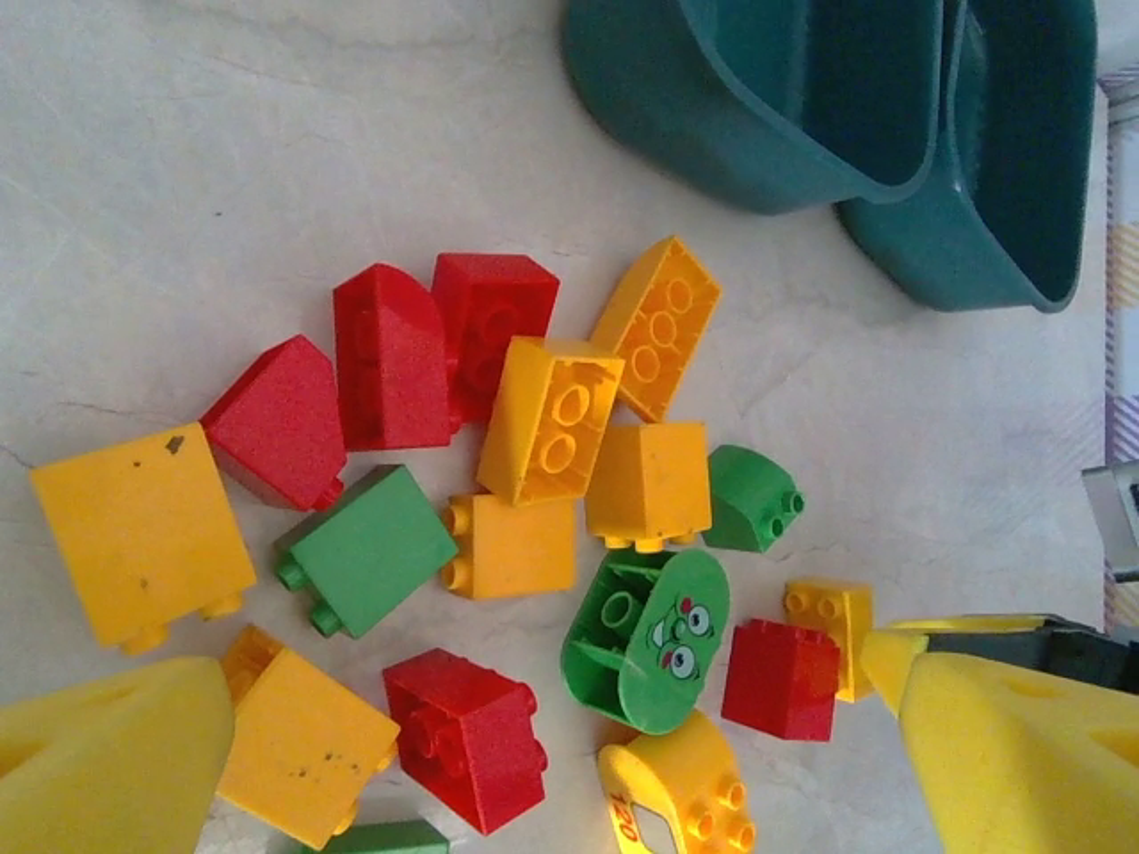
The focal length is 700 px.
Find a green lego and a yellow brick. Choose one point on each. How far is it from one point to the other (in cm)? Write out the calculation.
Green lego: at (365, 552), depth ≈ 18.7 cm
Yellow brick: at (139, 516), depth ≈ 14.3 cm
Offset across the image ≈ 3.8 cm
Depth offset = 18.7 - 14.3 = 4.4 cm
Total distance = sqrt(offset across the image^2 + depth offset^2) = sqrt(3.8^2 + 4.4^2) = 5.8 cm
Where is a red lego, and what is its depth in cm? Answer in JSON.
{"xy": [472, 751], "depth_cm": 16.8}
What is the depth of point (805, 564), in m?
0.33
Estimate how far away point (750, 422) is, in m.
0.31
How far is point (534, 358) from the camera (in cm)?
19.9
